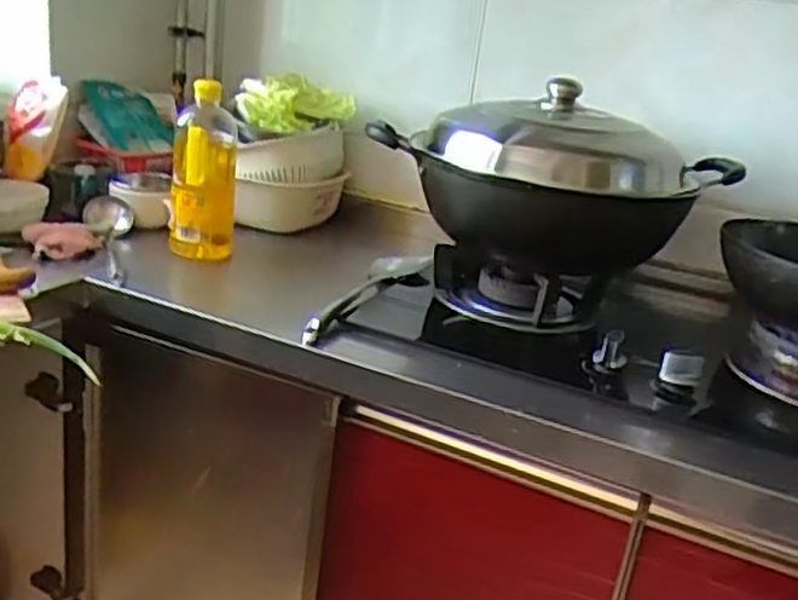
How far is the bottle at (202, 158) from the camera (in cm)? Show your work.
Opposite edges: (206, 78), (199, 261)
Actual size: about 26.7 cm
Size in pixels = sqrt((206 - 199)^2 + (261 - 78)^2) = 183 px
Focal length: about 820 px
Distance from the camera = focal length * actual size / size in pixels = 820 * 26.7 / 183 = 119.6 cm
